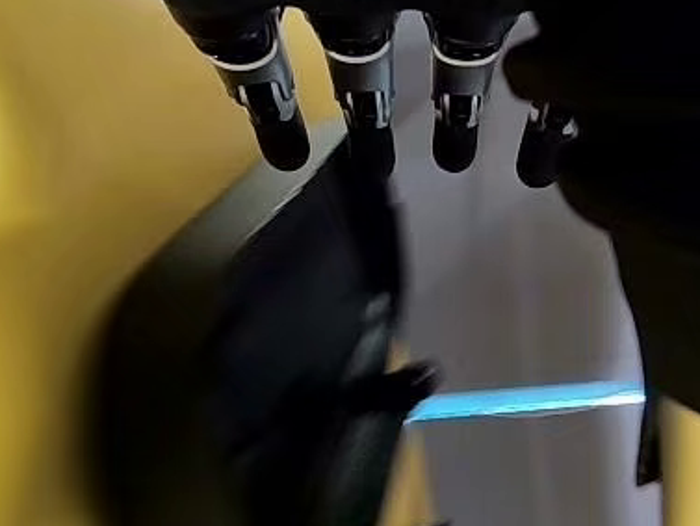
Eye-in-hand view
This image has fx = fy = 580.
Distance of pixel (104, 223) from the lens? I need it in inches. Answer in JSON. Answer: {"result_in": 6.7}
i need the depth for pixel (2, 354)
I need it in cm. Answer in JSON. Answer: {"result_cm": 13.3}
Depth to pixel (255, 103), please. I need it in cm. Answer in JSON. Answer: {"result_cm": 15.2}
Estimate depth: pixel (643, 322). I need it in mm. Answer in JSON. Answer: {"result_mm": 74}
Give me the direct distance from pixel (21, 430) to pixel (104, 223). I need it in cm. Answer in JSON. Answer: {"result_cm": 6.0}
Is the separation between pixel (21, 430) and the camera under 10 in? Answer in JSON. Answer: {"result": true}
